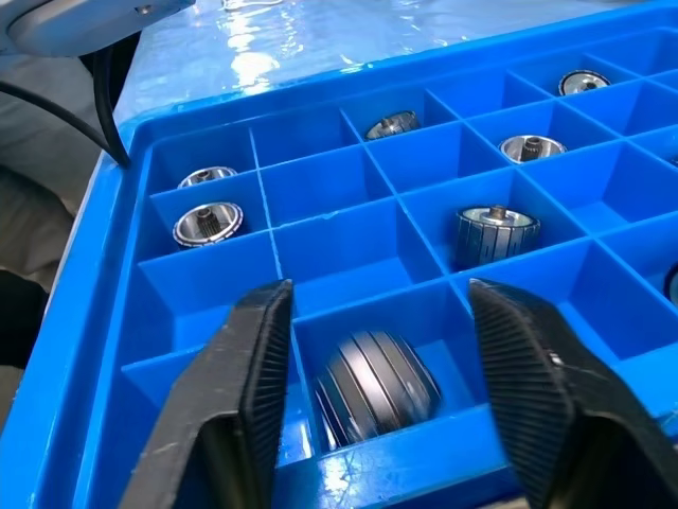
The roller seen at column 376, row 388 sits 11.8 cm from the camera.
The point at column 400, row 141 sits 19.7 cm from the camera.
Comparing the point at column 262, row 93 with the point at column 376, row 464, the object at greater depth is the point at column 262, row 93.
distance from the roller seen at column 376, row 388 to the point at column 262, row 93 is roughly 15.8 cm
